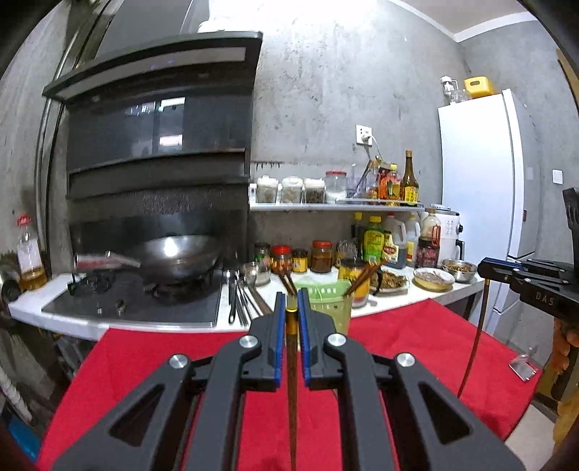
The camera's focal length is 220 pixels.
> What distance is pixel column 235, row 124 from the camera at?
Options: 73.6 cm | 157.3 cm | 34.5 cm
73.6 cm
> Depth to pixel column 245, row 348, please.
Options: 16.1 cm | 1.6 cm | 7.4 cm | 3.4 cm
7.4 cm
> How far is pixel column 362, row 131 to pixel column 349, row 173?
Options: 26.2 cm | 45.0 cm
26.2 cm
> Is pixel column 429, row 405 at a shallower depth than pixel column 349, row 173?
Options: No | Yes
Yes
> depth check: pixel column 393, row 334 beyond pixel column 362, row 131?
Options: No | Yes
No
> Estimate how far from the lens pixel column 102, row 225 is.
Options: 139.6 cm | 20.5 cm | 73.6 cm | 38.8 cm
73.6 cm
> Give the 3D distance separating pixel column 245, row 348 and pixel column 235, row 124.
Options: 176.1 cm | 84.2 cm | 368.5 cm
84.2 cm
